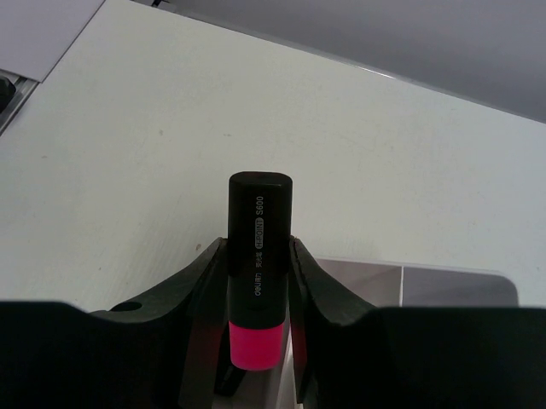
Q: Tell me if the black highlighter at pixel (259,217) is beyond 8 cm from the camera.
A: yes
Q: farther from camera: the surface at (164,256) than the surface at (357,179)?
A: no
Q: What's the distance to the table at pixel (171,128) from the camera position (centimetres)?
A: From where the picture was taken, the table at pixel (171,128) is about 32 cm away.
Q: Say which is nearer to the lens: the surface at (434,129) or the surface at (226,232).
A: Of the surface at (434,129) and the surface at (226,232), nearest the camera position is the surface at (226,232).
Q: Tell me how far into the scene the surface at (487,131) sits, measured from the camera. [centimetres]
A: The surface at (487,131) is at a depth of 36 cm.
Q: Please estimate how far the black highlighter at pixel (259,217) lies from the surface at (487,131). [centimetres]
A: The vector from the black highlighter at pixel (259,217) to the surface at (487,131) has a length of 35 cm.
